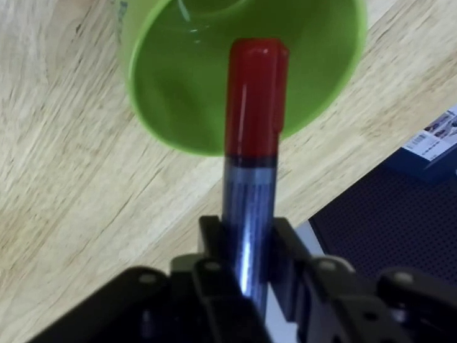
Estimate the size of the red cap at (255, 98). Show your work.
True size: about 3.7 cm
Edge pixels: (251, 156), (260, 38)
Size in the image = sqrt((260 - 251)^2 + (156 - 38)^2) = 118 px
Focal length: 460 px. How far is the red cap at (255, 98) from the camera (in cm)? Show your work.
Distance = focal length * true size / size in the image = 460 * 3.7 / 118 = 14.4 cm
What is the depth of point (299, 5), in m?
0.197
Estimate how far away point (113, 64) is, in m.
0.261
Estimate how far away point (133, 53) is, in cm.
14.6
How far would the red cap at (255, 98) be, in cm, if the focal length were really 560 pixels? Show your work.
Distance = focal length * true size / size in the image = 560 * 3.7 / 118 = 17.6 cm
